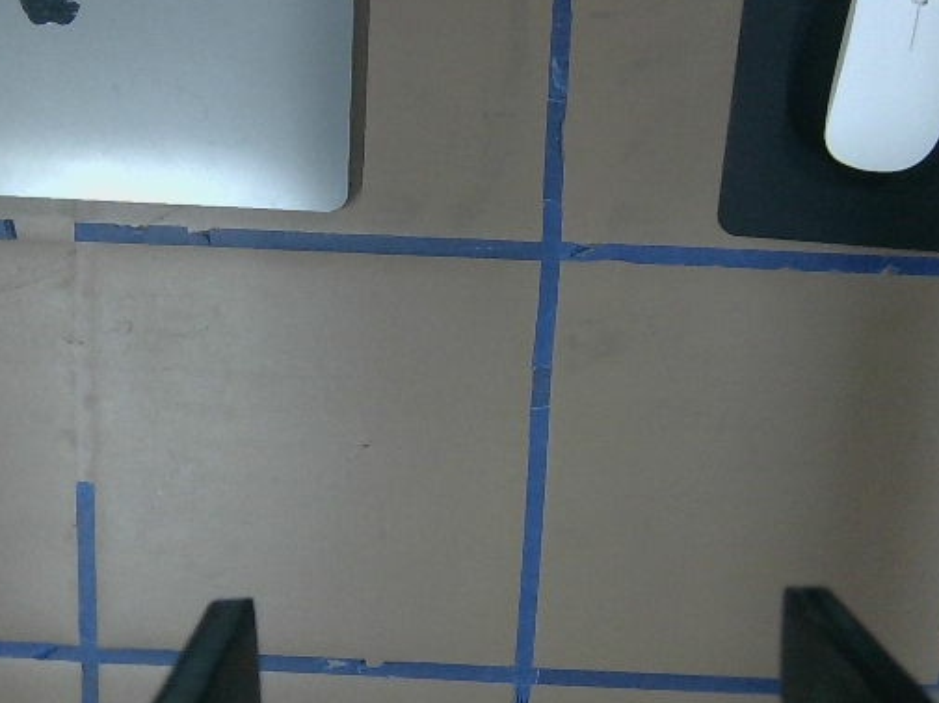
end effector to the silver-grey notebook located at column 84, row 26 axial (cm) = 29.1
the white mouse located at column 902, row 51 vertical alignment error from the tool axis, hand camera (cm) = up: 14.8
in-plane offset from the tool axis to the silver-grey notebook located at column 84, row 26 (cm) = left: 19.5, up: 16.4
